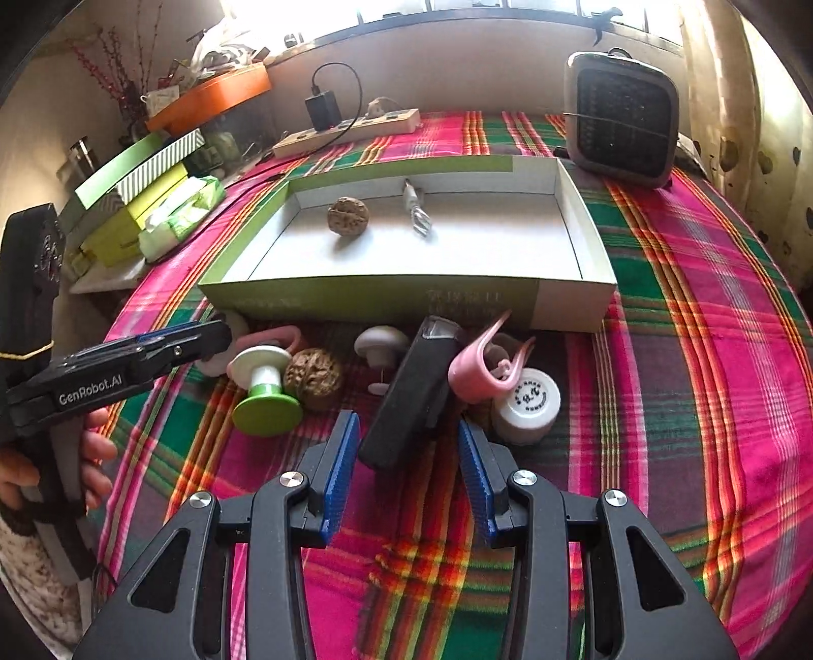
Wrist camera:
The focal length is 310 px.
> Is the sign of range_to(the white round cap at (x=526, y=413)) minus range_to(the walnut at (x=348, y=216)) negative or positive?
Negative
> From the viewpoint of someone looking back toward the camera, is the walnut right of the white round cap at (x=526, y=413)?
Yes
> Cropping away the lower part of the picture bit by bit, which of the walnut or the pink clip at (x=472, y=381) is the last to remain?
The walnut
> Sorting objects by depth in ascending order, with depth measured from the camera, which comes last, the white round cap at (x=526, y=413) or the walnut?
The walnut
> From the camera's view, does putting your hand on the left side of the walnut and pushing move the walnut toward the pink clip?
Yes
